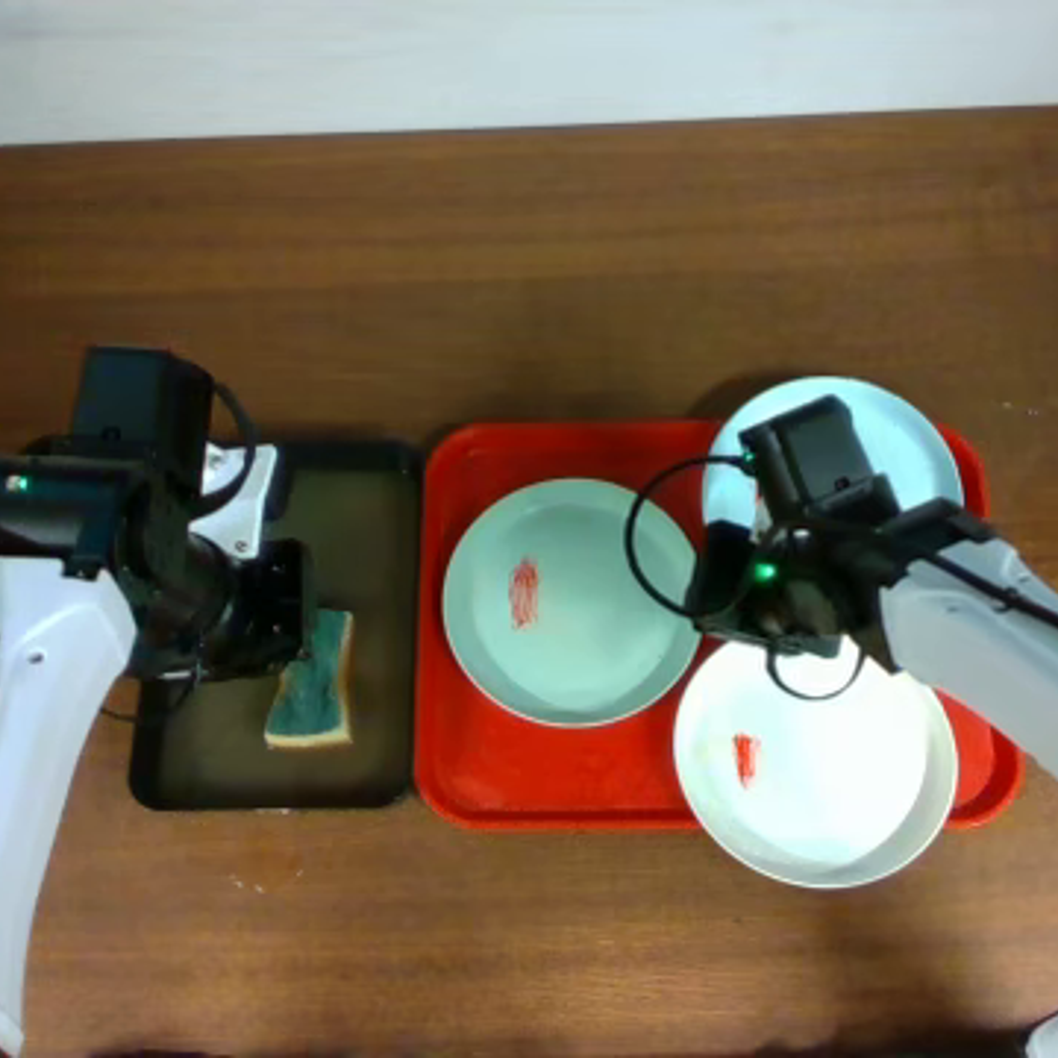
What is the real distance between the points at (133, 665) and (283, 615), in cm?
8.5
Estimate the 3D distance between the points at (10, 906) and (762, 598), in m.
0.461
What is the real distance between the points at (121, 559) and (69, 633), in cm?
4.2
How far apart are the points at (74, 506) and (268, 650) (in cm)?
18.1
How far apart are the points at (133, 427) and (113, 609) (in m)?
0.112
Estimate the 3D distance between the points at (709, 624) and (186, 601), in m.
0.320
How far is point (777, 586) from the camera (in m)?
0.770
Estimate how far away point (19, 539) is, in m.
0.509
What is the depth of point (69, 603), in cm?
49.2
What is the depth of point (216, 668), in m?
0.685
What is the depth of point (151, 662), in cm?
69.3
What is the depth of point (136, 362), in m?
0.600
